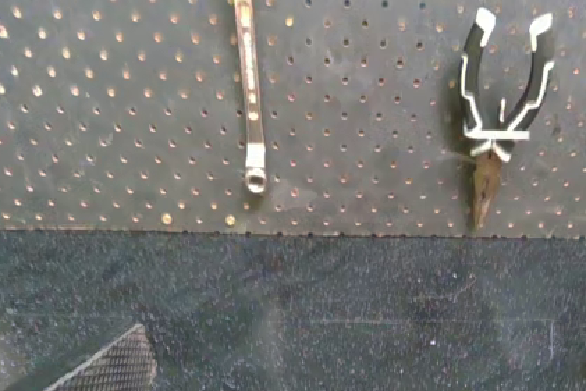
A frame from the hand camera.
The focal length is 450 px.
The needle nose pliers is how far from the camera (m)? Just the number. 0.343
